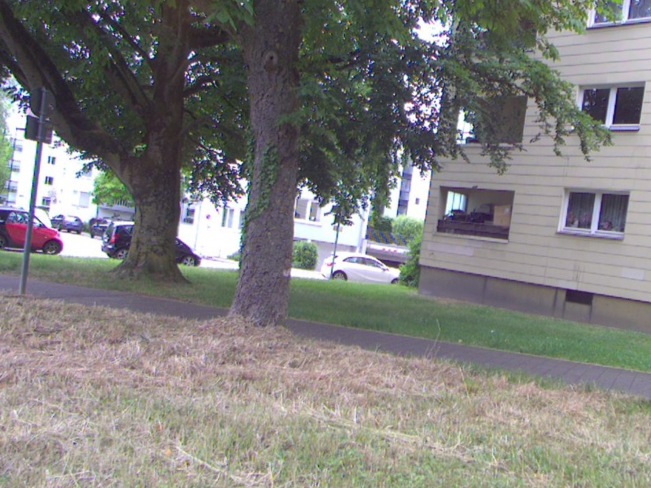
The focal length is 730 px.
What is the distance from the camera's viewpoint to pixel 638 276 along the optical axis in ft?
55.2

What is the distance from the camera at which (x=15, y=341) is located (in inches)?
274

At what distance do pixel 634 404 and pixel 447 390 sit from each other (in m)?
2.04

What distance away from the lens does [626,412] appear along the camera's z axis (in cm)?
649

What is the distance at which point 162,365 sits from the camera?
6277mm

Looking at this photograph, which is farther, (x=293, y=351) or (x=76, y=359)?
(x=293, y=351)

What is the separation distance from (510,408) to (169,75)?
1275 centimetres

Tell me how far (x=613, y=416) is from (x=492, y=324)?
347 inches

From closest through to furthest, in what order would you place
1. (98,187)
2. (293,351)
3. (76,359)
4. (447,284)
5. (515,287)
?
(76,359)
(293,351)
(515,287)
(447,284)
(98,187)

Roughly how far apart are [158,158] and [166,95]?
1.33 m

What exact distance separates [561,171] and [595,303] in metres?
3.56

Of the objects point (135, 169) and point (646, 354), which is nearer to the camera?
point (646, 354)

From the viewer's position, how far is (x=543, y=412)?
227 inches

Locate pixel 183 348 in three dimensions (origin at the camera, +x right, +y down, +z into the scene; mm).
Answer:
(-1316, 966, 7187)

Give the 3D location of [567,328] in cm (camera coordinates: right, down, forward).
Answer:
(539, 182, 1567)

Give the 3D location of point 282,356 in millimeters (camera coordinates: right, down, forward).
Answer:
(-399, 1045, 7136)

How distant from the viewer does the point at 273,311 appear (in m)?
8.08

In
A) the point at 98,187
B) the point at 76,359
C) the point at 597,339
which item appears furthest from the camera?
the point at 98,187

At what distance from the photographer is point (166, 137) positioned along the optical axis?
16.4 meters

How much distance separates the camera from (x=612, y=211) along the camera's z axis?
1814 centimetres

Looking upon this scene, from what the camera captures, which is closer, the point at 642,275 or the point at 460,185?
the point at 642,275

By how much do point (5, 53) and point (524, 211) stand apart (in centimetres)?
1312

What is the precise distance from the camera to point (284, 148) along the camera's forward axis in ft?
26.5
